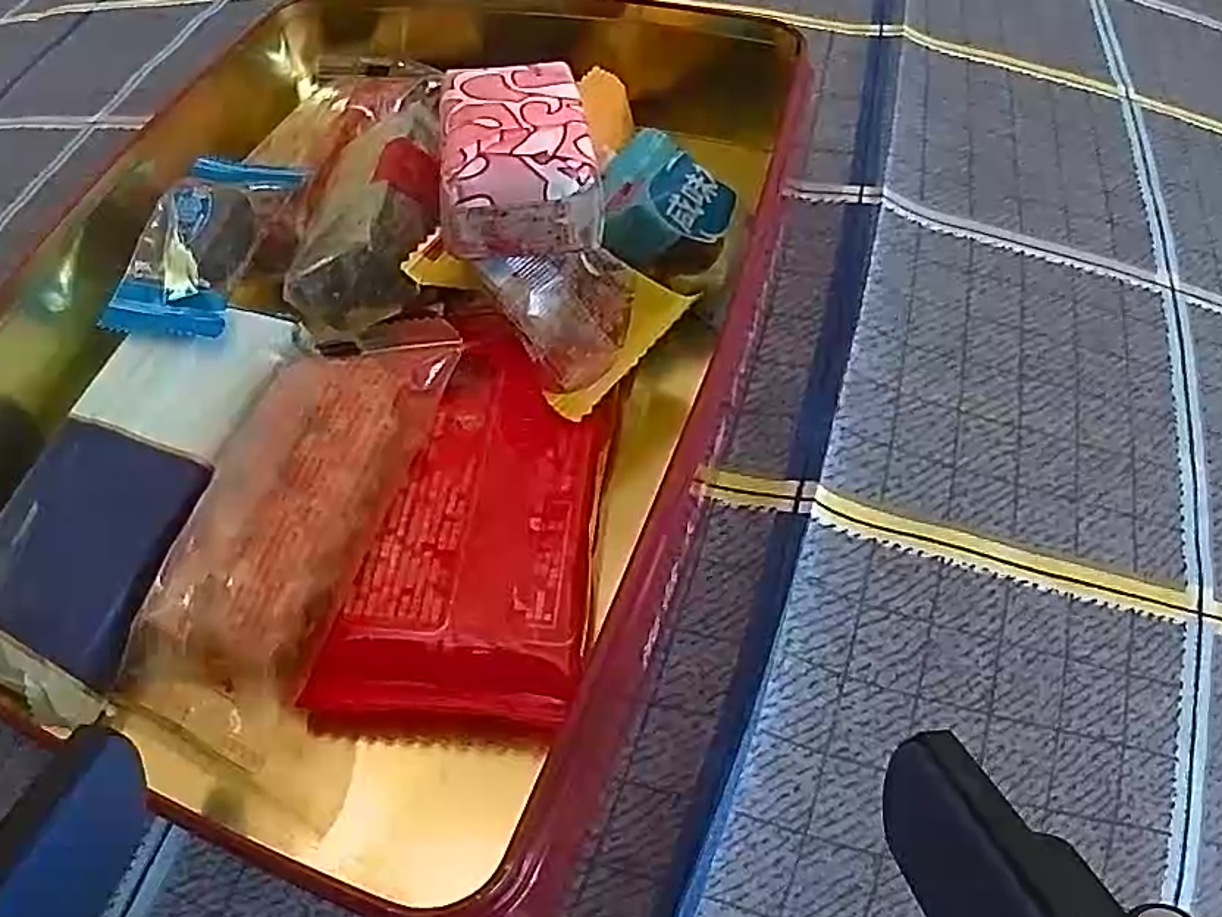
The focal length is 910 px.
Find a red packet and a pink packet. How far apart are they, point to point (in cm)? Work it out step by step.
Red packet: pixel (461, 623), depth ≈ 17.5 cm
Pink packet: pixel (519, 153), depth ≈ 17.5 cm
Difference in the image plane ≈ 9.5 cm
Depth difference = 17.5 - 17.5 = 0.0 cm
Total distance = √(difference in the image plane² + depth difference²) = √(9.5² + 0.0²) = 9.5 cm
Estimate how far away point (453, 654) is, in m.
0.17
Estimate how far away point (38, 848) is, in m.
0.07
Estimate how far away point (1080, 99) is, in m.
0.27
